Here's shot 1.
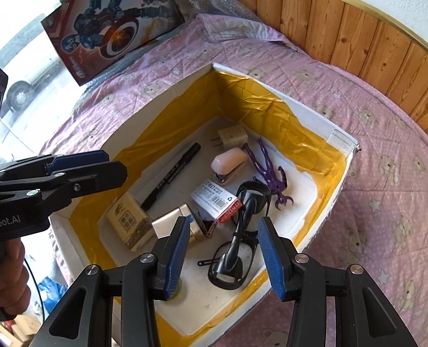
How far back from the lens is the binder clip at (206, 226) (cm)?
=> 24.5 centimeters
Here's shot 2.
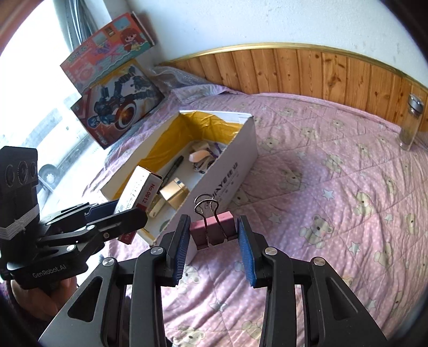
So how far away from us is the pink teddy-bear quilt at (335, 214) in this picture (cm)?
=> 24.6 centimeters
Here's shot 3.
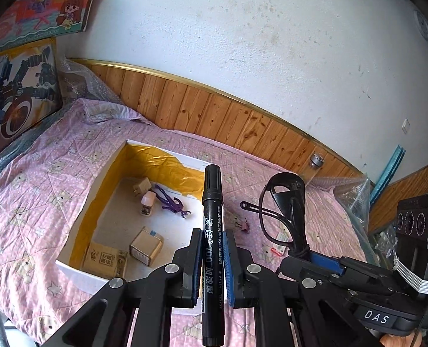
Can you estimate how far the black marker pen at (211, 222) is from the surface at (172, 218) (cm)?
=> 31.1 centimeters
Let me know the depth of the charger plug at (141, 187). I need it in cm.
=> 40.3 centimeters
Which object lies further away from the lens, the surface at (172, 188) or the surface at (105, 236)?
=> the surface at (172, 188)
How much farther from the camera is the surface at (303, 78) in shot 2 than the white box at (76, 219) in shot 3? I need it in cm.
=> 26.3 centimeters
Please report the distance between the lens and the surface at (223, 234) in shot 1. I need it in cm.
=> 25.5 centimeters
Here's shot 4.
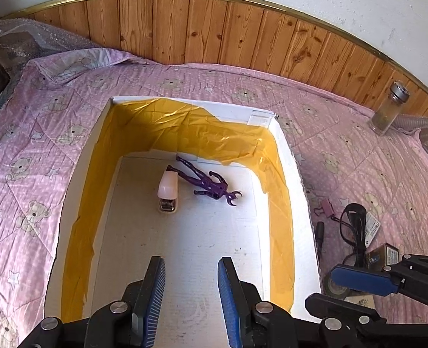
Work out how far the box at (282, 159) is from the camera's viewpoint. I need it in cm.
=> 27.6 centimeters
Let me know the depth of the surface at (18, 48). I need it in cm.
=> 40.8 centimeters
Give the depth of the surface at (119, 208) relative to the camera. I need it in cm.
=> 30.5 centimeters
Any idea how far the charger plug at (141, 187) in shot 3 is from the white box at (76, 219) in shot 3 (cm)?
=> 21.4 centimeters
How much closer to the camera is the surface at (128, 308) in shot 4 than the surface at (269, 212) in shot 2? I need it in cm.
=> 22.9 centimeters
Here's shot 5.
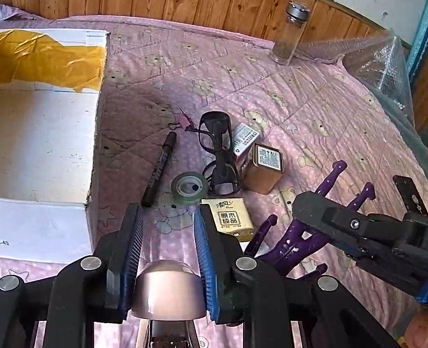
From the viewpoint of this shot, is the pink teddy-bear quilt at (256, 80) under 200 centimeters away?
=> yes
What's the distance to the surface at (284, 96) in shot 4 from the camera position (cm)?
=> 58.6 centimeters
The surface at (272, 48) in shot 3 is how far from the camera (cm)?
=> 55.1 centimeters
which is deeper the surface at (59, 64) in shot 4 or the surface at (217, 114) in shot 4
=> the surface at (59, 64) in shot 4
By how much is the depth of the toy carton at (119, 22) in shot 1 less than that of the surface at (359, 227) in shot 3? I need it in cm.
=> 33.7 centimeters
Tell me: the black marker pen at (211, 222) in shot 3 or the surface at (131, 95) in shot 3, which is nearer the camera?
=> the black marker pen at (211, 222) in shot 3
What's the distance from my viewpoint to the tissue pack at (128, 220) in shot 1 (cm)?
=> 25.1 centimeters
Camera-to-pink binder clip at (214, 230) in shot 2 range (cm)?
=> 11.3 centimeters
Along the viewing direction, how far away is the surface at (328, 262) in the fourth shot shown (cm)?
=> 31.0 centimeters
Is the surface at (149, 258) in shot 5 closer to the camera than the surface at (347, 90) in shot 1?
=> yes
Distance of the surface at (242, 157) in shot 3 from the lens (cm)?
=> 78.9 centimeters
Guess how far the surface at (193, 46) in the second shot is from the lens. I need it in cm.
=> 60.3 centimeters
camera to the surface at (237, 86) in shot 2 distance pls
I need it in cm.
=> 67.0 centimeters
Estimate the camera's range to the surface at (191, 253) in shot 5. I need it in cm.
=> 30.2 centimeters
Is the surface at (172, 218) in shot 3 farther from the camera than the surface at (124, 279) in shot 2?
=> yes
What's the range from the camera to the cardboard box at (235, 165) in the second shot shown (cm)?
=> 30.3 centimeters
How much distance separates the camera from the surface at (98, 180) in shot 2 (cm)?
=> 56.9 centimeters
